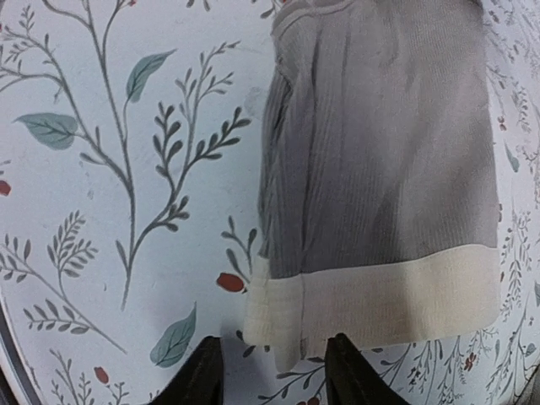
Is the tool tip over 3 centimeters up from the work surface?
no
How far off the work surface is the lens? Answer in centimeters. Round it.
The camera is at 11 centimeters.
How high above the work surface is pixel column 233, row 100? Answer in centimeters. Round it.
Its height is 0 centimeters.
